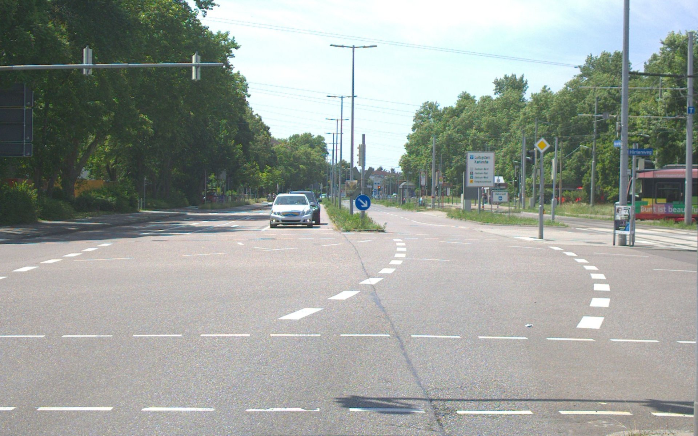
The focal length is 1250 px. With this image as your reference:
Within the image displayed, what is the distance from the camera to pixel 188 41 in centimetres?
7659

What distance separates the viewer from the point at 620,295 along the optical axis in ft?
62.9

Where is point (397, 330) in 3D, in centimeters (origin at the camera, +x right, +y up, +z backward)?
(54, -123, -1323)

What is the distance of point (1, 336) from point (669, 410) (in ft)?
22.8

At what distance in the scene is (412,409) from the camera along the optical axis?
340 inches

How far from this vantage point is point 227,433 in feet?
25.3

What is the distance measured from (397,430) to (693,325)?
7.94 meters

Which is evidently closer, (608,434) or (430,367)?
(608,434)

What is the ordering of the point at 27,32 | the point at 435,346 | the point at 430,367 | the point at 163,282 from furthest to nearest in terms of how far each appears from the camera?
1. the point at 27,32
2. the point at 163,282
3. the point at 435,346
4. the point at 430,367

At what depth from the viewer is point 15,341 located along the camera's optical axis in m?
12.2

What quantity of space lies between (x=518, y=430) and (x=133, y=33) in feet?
144

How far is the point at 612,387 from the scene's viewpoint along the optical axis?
32.4 feet

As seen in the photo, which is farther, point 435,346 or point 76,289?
point 76,289

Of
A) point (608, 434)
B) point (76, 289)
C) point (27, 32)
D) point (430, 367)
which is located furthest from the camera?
point (27, 32)

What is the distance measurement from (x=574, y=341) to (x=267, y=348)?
130 inches

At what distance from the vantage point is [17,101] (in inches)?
1863

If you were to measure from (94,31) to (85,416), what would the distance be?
136 ft

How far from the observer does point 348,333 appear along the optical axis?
516 inches

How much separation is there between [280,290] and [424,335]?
6.13m

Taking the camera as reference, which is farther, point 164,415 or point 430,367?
point 430,367

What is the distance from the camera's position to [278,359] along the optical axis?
11.0 metres

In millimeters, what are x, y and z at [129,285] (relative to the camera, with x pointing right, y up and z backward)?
(-3384, -1117, -19377)

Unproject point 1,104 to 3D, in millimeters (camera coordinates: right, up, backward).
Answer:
(-13118, 4115, -47331)
